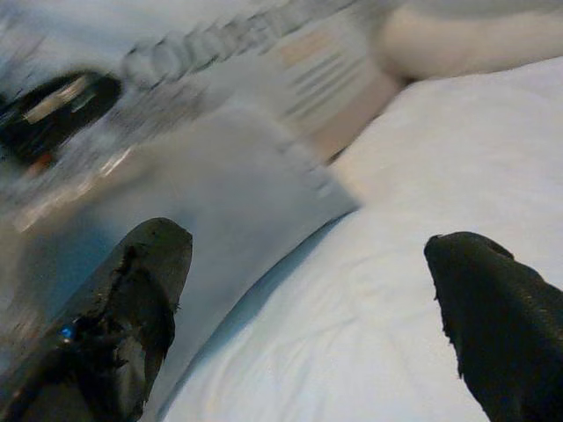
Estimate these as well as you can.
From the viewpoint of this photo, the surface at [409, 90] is 91 cm away.
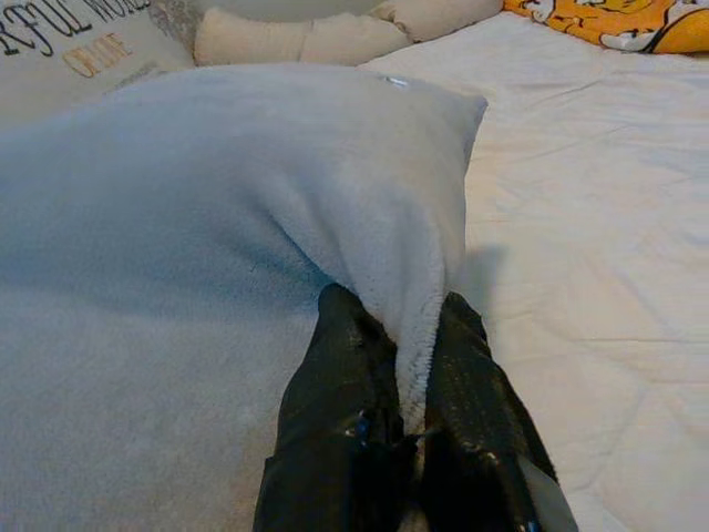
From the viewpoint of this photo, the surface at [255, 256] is 11 cm away.
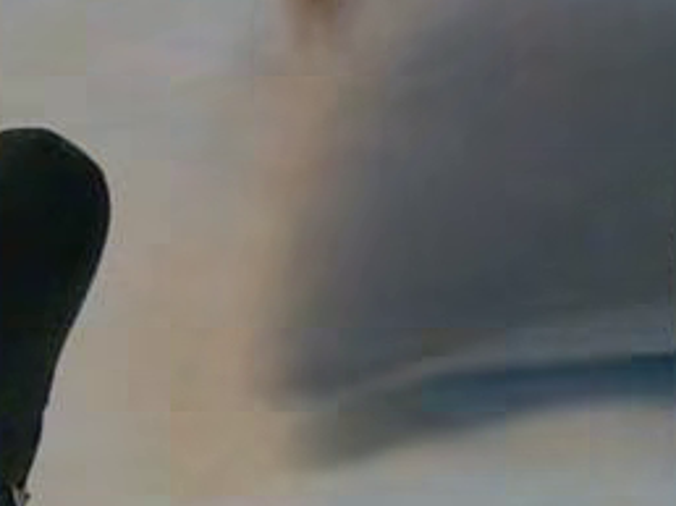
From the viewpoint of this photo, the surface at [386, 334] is 29 cm away.
